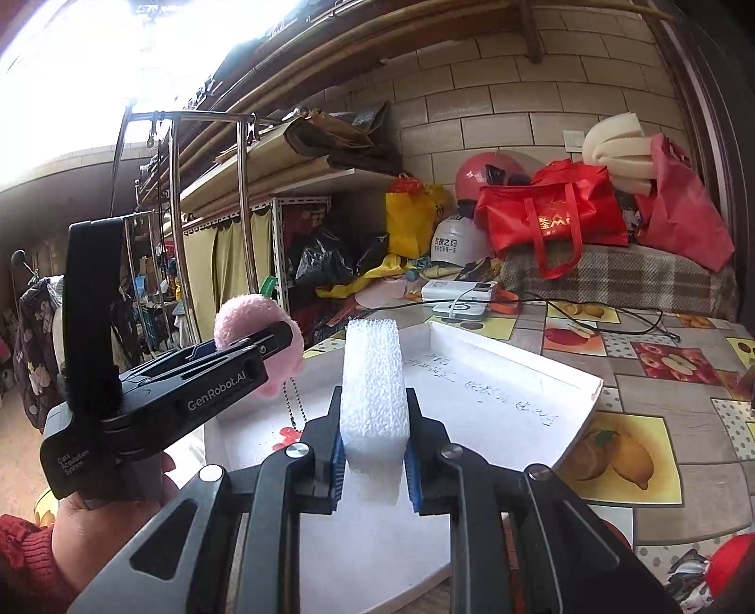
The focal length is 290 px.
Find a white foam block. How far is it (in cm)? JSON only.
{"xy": [373, 397], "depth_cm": 9.2}
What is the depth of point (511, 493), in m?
0.062
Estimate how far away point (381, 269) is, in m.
0.954
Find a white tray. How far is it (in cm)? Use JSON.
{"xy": [504, 401], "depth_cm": 26.9}
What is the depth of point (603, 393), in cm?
24.5
